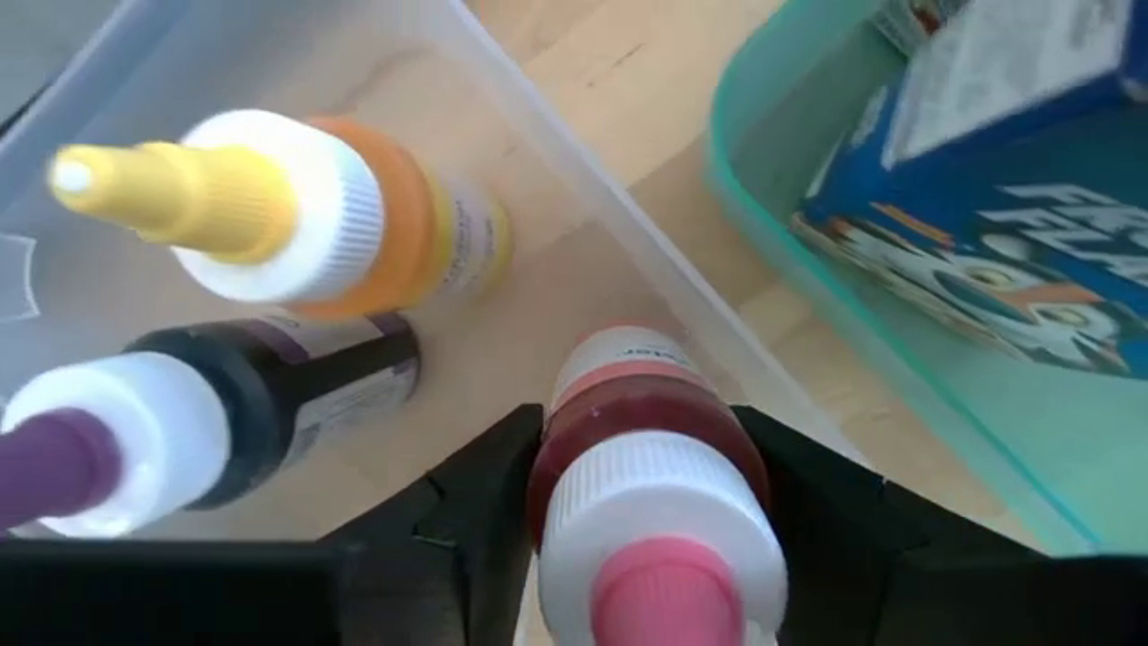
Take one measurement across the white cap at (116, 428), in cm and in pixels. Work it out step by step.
True size ≈ 2.6 cm
Opposite edges: (86, 363), (157, 517)
Size in the image = √((157 − 86)² + (517 − 363)²) = 170 px
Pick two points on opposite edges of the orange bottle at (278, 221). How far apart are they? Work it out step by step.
True size ≈ 2.6 cm
Opposite edges: (269, 303), (290, 119)
Size in the image = √((290 − 269)² + (303 − 119)²) = 185 px
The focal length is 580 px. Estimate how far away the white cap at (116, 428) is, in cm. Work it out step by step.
Distance from the camera = focal length × true size ÷ size in the image = 580 × 2.6 ÷ 170 = 8.9 cm
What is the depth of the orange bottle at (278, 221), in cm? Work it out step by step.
Distance from the camera = focal length × true size ÷ size in the image = 580 × 2.6 ÷ 185 = 8.2 cm
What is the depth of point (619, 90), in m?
0.166
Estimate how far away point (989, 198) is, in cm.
8.0
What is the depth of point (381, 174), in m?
0.091
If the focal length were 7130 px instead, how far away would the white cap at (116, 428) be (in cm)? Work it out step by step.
Distance from the camera = focal length × true size ÷ size in the image = 7130 × 2.6 ÷ 170 = 109.0 cm
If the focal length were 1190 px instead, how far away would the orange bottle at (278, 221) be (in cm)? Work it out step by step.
Distance from the camera = focal length × true size ÷ size in the image = 1190 × 2.6 ÷ 185 = 16.7 cm
